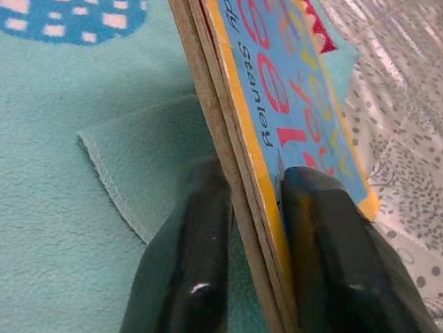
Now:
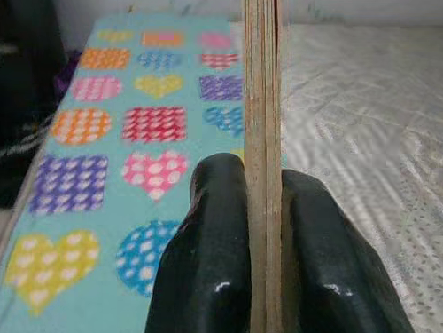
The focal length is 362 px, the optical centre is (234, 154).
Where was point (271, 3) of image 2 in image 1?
moved
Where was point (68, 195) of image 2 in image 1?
out of view
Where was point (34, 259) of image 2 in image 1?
out of view
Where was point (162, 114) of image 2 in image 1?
out of view
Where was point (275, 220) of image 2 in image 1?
moved
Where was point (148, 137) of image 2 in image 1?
out of view
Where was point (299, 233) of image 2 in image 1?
on the gripper
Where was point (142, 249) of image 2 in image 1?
out of view
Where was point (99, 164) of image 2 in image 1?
out of view
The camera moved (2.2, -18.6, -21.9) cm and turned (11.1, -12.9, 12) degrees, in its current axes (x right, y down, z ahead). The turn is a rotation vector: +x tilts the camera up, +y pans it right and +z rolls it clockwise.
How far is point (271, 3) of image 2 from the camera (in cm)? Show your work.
Same point in image 1: it moved, so can't triangulate
Depth ~ 8.9 cm
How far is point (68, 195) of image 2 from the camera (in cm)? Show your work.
Same point in image 1: out of view, so can't triangulate
Depth ~ 59.8 cm
